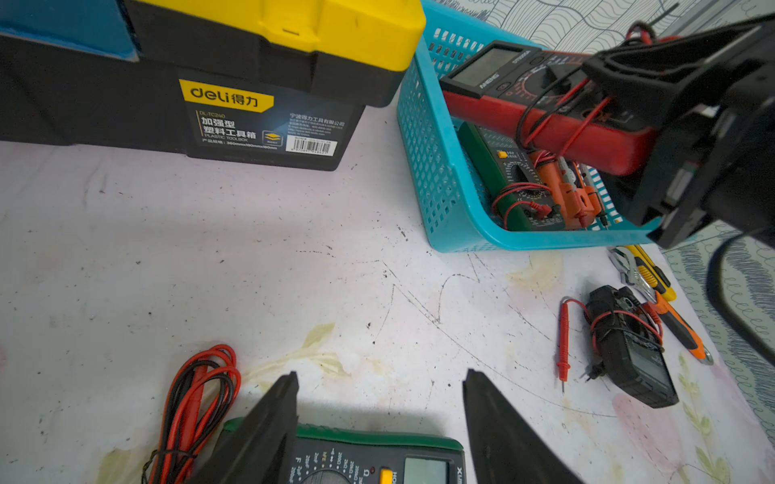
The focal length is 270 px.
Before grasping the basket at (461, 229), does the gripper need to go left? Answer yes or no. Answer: No.
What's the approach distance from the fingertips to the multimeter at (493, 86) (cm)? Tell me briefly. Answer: 20.8 centimetres along the approach axis.
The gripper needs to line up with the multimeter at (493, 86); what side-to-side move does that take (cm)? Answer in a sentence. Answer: That's 9.8 centimetres to the right.
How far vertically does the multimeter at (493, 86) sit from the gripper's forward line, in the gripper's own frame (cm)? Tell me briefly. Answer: 9.0 centimetres up in the wrist view.
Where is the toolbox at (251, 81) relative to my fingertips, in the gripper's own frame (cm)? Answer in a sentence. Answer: It's 8.3 centimetres to the left, 9.2 centimetres up and 13.3 centimetres forward.
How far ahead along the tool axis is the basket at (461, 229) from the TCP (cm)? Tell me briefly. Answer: 14.1 centimetres forward.
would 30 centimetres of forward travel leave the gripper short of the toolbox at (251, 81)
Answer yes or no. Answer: No.
